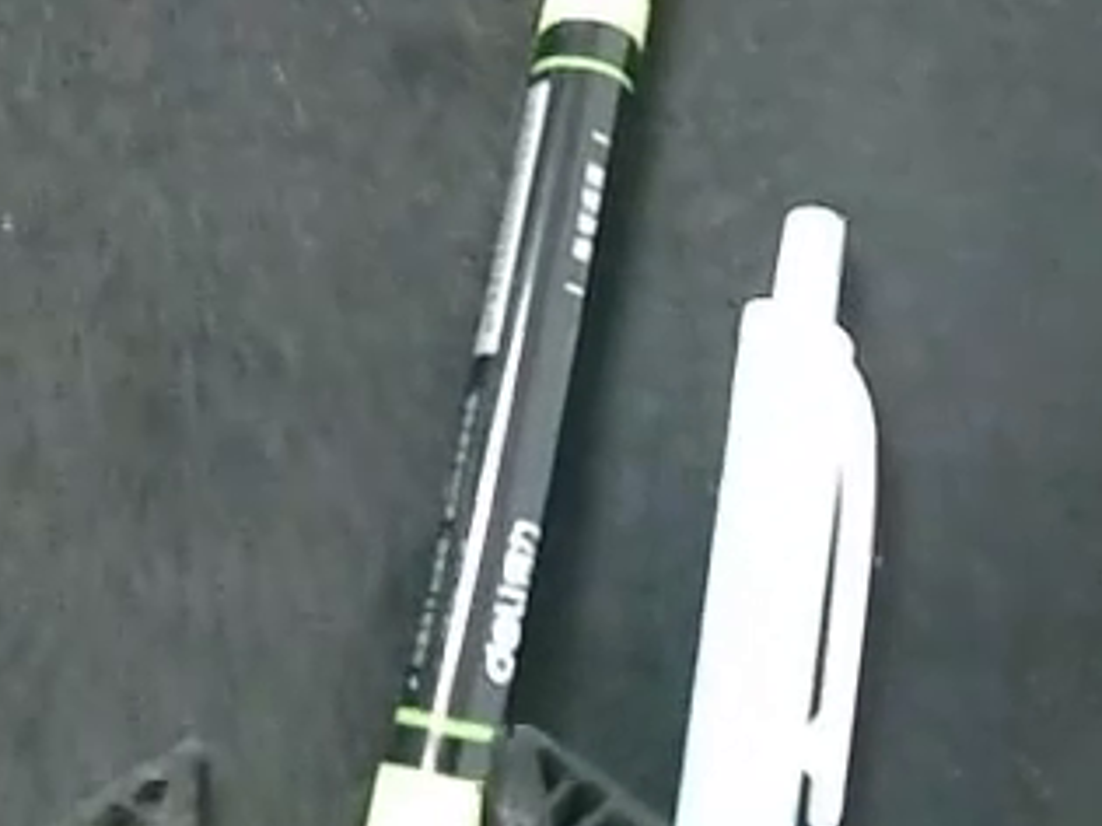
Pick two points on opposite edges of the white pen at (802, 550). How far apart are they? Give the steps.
Real size ≈ 1.6 cm
Edge pixels: (711, 539), (874, 560)
Size in pixels = √((874 - 711)² + (560 - 539)²) = 164 px
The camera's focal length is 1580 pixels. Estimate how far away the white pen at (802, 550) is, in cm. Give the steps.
Distance from the camera = focal length × real size / size in pixels = 1580 × 1.6 / 164 = 15.4 cm
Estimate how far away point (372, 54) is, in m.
0.17
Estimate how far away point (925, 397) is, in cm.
16.0
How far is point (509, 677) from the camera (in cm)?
15.2
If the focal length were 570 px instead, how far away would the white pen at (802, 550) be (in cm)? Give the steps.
Distance from the camera = focal length × real size / size in pixels = 570 × 1.6 / 164 = 5.6 cm
